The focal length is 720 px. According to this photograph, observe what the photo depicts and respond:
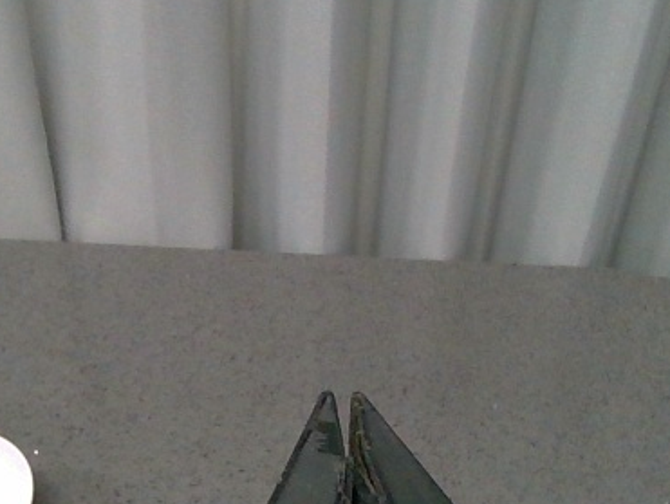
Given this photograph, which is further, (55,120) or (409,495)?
(55,120)

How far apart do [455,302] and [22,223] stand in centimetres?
43.5

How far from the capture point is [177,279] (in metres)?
0.670

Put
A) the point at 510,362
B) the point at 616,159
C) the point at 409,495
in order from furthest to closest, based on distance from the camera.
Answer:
the point at 616,159
the point at 510,362
the point at 409,495

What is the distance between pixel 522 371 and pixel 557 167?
224 mm

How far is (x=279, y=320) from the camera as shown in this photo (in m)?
0.623

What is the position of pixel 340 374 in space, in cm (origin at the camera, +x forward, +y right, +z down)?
(56.5, 0.3, 9.6)

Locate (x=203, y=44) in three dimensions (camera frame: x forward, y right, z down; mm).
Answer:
(624, -116, -183)

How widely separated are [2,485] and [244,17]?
16.97 inches

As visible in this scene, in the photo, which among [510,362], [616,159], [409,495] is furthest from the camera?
[616,159]

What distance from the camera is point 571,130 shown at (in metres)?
0.691

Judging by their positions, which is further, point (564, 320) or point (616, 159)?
point (616, 159)

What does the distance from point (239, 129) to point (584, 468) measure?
1.360 ft

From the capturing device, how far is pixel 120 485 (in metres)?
0.455

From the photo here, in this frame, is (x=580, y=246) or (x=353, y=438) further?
(x=580, y=246)

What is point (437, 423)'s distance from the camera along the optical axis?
0.527 metres

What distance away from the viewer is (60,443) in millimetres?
482

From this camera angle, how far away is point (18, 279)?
0.653 metres

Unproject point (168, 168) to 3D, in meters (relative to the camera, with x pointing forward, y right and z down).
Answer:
(0.680, -0.160, -0.080)

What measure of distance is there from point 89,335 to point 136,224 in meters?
0.161

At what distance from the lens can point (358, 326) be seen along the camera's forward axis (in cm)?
62.6

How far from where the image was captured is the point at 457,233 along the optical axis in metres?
0.739

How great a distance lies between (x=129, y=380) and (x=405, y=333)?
0.233m
